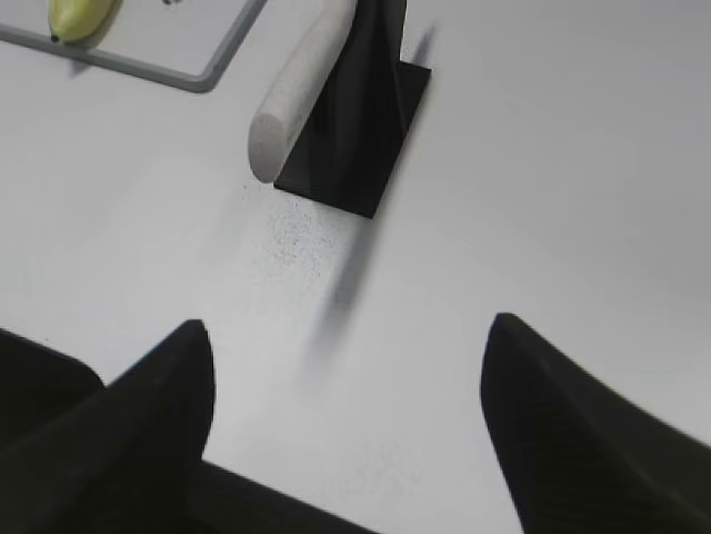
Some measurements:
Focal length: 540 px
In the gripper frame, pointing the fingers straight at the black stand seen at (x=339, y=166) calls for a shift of 0.004 m left and 0.031 m down.
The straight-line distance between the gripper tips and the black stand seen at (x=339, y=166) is 0.265 m.
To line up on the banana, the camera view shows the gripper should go up.
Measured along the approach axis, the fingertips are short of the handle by 0.144 m.
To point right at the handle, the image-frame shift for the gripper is up.
